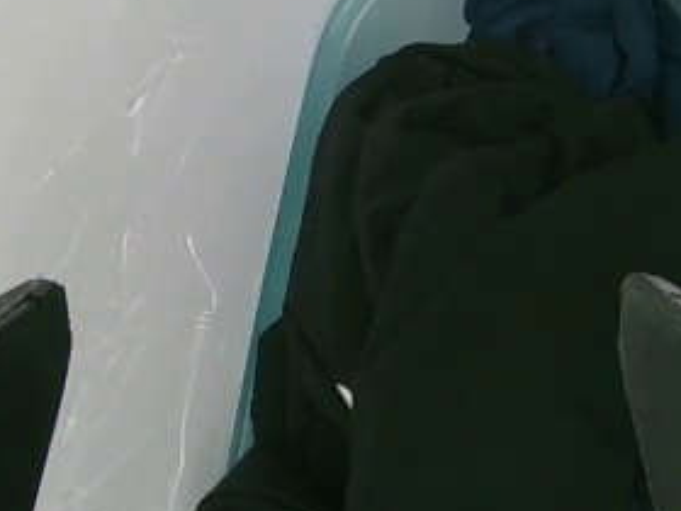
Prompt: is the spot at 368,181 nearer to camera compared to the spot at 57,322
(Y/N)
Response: N

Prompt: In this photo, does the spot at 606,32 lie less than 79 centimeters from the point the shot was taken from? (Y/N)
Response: Y

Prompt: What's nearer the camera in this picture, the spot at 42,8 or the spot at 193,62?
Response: The spot at 42,8

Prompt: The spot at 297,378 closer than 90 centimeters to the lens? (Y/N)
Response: Y

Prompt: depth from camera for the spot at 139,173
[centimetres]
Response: Approx. 40.8 centimeters

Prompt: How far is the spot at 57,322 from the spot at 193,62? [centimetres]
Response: Approx. 29.6 centimeters

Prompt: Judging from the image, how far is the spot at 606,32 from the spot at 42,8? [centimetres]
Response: Approx. 23.9 centimeters

